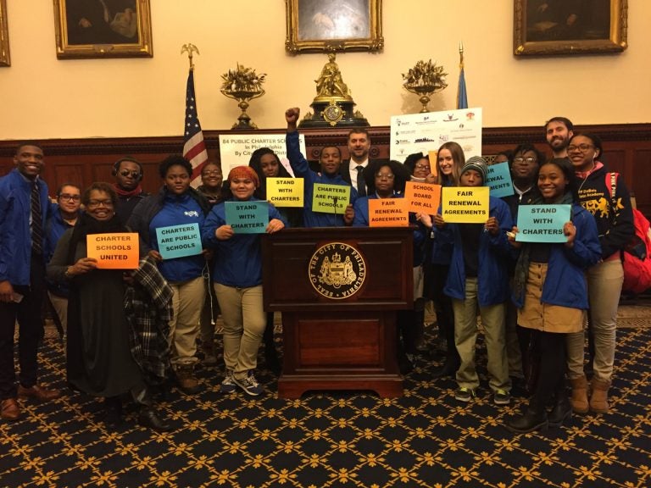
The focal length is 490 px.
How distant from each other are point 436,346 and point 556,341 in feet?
5.28

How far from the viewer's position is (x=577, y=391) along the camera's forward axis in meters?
3.03

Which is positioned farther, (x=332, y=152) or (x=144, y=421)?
(x=332, y=152)

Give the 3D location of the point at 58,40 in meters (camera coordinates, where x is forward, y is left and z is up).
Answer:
(6.22, 3.37, 2.57)

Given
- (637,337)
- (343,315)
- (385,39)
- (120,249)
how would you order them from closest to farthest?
(120,249)
(343,315)
(637,337)
(385,39)

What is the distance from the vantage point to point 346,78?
20.7ft

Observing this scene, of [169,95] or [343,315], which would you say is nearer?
[343,315]

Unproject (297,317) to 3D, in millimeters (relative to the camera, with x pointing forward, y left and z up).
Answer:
(3314, 190, -492)

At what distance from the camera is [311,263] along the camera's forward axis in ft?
10.5

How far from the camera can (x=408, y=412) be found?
3.08m

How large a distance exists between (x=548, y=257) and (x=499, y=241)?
29 centimetres

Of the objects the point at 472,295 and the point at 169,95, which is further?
the point at 169,95

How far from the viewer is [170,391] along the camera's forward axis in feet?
11.4

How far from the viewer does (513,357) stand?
3.45m

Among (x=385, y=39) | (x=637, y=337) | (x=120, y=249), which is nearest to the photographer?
(x=120, y=249)

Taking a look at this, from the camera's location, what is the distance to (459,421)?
116 inches

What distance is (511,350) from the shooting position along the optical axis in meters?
3.44

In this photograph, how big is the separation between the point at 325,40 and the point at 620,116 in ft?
12.7

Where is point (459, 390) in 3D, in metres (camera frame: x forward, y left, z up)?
(3.32, -0.90, -0.99)

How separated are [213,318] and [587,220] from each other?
2.69 metres

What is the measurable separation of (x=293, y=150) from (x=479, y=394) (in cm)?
217

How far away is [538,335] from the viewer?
2.94 metres

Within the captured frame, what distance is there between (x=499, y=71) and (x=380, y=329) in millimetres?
4482
